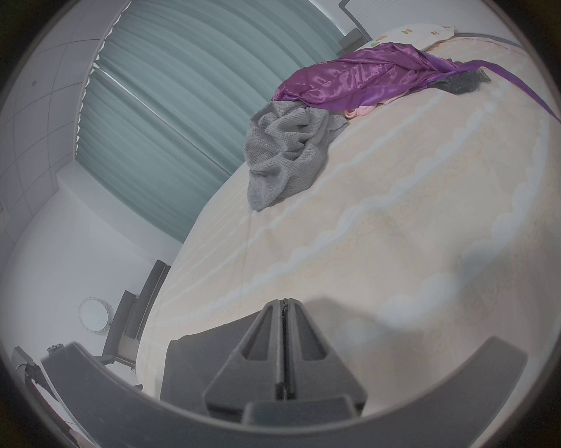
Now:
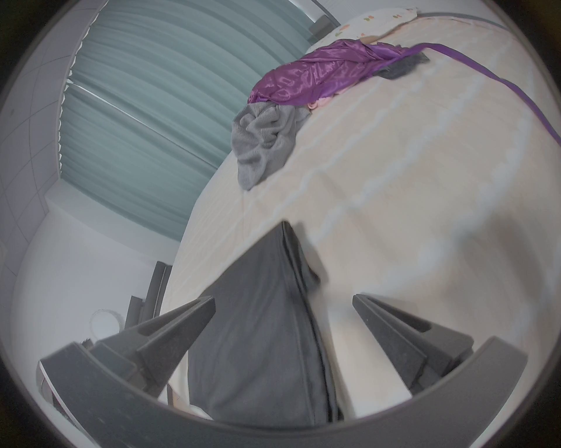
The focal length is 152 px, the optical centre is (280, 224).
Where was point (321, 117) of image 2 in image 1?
[364, 127]
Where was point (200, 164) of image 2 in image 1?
[214, 168]
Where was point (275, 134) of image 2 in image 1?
[303, 142]
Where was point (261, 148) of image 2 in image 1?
[283, 158]
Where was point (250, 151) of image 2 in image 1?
[267, 160]
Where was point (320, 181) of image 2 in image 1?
[377, 225]
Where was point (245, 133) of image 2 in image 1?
[264, 136]
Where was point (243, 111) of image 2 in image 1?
[265, 109]
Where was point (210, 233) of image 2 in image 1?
[208, 251]
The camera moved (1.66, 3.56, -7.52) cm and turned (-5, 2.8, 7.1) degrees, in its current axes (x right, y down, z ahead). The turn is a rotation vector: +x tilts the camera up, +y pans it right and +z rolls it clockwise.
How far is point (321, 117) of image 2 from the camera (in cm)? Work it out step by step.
Same point in image 1: (364, 127)
Lens distortion: too large to triangulate
Estimated depth ≈ 25.1 cm
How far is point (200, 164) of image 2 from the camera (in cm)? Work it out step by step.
Same point in image 1: (214, 168)
Lens distortion: too large to triangulate
Estimated depth ≈ 146.7 cm
